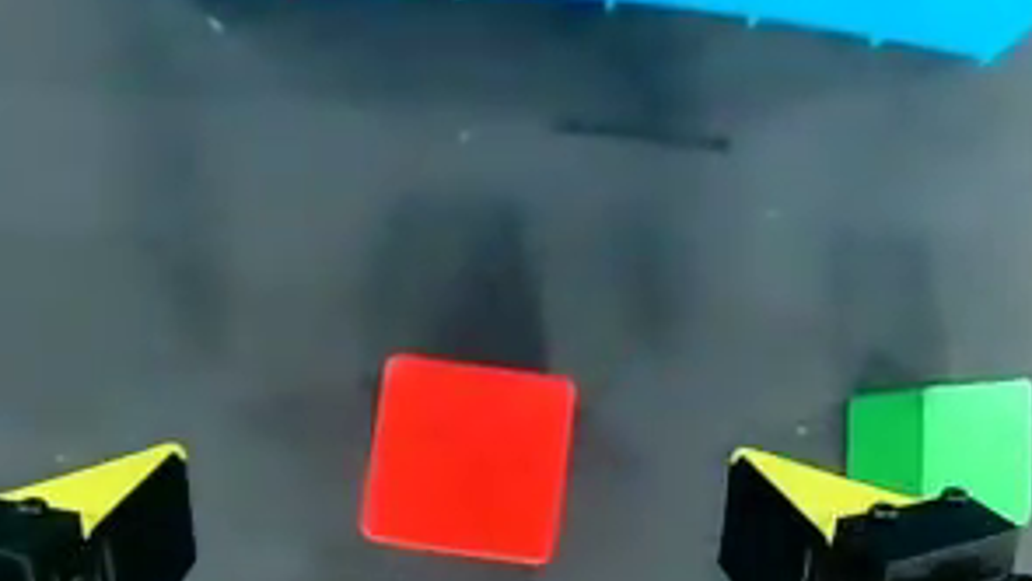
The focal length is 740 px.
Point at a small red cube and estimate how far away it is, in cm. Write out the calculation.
Pixel: (470, 435)
Edge pixels: (371, 446), (565, 474)
Size in the image = sqrt((565 - 371)^2 + (474 - 446)^2) = 196 px
Real size ≈ 3.0 cm
Depth = focal length * real size / size in the image = 740 * 3.0 / 196 = 11.3 cm
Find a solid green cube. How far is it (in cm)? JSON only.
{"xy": [921, 442], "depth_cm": 10.8}
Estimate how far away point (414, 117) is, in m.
0.156
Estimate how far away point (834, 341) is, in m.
0.142
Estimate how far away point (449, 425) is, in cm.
10.9
